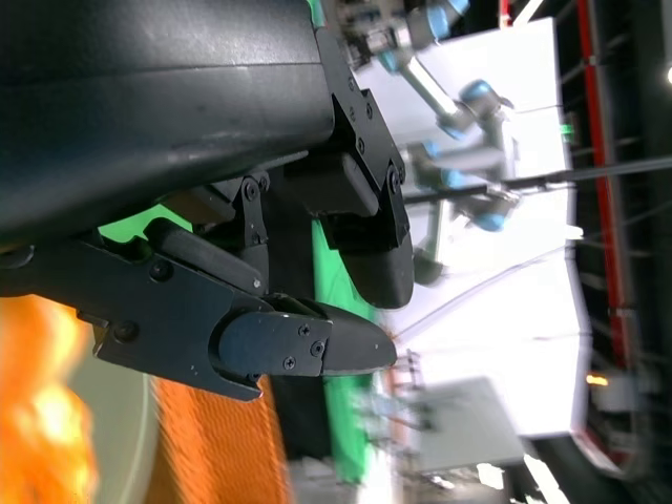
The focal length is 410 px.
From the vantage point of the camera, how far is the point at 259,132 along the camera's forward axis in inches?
3.19

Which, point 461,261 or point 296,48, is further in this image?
point 461,261

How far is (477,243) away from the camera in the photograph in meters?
1.987

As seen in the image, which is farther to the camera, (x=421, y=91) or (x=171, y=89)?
(x=421, y=91)

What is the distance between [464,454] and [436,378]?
88.8cm

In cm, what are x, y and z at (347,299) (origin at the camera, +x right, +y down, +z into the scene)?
(0.9, 13.5, 118.6)

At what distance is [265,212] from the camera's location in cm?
96.2

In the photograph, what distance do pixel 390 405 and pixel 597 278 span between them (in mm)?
2976

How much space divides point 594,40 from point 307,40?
10.721ft

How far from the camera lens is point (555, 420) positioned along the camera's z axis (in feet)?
6.986

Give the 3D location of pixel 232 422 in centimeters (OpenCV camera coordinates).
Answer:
(-13.4, 20.5, 49.6)

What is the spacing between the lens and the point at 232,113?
2.96 inches

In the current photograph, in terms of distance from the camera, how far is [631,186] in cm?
269.0

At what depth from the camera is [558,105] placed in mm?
1778

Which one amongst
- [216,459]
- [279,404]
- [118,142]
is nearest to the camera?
[118,142]

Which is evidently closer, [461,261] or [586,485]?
[461,261]

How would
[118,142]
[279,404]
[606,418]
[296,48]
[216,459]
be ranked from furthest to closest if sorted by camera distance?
[606,418] > [279,404] > [216,459] > [296,48] > [118,142]

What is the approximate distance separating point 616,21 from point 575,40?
0.422m

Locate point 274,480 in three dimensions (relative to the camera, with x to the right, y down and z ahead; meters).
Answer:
(-0.085, 0.278, 0.500)

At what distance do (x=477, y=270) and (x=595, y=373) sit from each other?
83.11 inches

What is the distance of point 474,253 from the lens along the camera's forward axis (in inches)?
78.85

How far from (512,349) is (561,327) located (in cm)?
25.4

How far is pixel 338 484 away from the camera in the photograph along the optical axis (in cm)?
104.2
